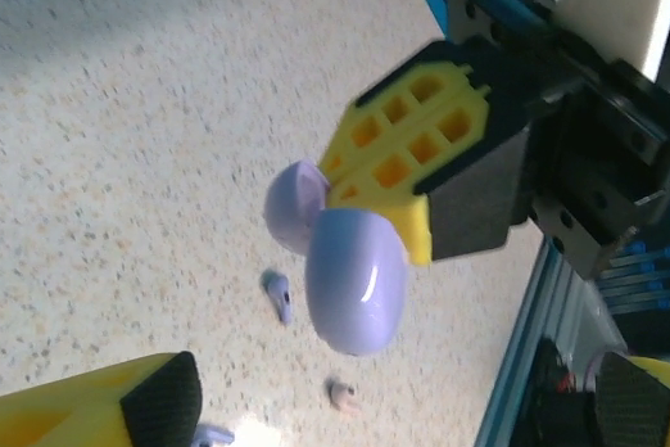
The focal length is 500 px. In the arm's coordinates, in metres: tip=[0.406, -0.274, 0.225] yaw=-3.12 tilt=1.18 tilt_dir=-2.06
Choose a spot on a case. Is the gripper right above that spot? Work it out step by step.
Case: at (356, 281)
Where the gripper would land: (33, 413)
Error right in the picture ≈ 0.006 m
Error up in the picture ≈ 0.024 m
Picture right, in the arm's axes = (cos(yaw), sin(yaw)) = (cos(-3.12), sin(-3.12)) = (-1.000, -0.022)
Picture up, in the arm's axes = (-sin(yaw), cos(yaw)) = (0.022, -1.000)
Move = error right × picture right + error up × picture up = 0.006 × (-1.000, -0.022) + 0.024 × (0.022, -1.000) = (-0.005, -0.024) m
Target = tip + move = (0.406, -0.274) + (-0.005, -0.024) = (0.401, -0.298) m
Distance to move = √((-0.005)² + (-0.024)²) = 0.025 m
Lined up (within 0.02 m)? 0.025 ≥ 0.02, so no
